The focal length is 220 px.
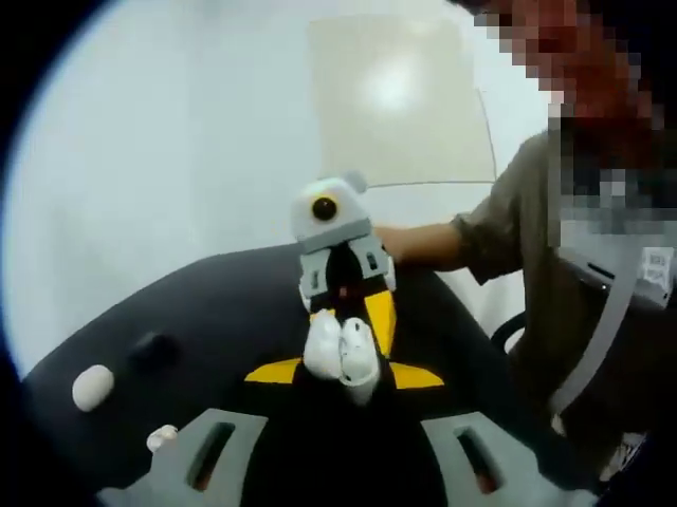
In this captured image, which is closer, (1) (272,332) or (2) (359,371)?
(2) (359,371)

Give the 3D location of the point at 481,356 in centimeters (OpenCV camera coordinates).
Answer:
(9.9, 6.9, 13.0)

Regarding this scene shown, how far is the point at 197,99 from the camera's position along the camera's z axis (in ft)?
1.87

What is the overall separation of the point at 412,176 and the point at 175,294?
2.328ft

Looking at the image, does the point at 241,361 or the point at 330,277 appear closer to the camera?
the point at 241,361

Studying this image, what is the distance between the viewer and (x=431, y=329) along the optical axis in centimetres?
17.9

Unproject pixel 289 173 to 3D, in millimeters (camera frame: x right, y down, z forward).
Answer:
(-180, -279, 663)

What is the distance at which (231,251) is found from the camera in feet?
2.44

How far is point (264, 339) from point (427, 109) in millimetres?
770

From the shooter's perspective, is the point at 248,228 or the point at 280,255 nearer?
the point at 280,255

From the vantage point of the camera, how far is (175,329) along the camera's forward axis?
8.59 inches

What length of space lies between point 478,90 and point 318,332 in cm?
93.0

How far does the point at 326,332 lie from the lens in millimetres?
108

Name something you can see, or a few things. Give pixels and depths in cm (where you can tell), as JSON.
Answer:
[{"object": "open white charging case", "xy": [340, 352], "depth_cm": 10.5}, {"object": "black table", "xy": [212, 306], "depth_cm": 28.1}, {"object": "white closed case", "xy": [92, 387]}]

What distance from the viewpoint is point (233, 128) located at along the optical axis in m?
0.62

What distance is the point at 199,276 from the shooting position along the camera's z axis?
0.47 m

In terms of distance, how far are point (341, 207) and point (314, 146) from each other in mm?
538

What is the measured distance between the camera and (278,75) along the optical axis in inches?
22.08
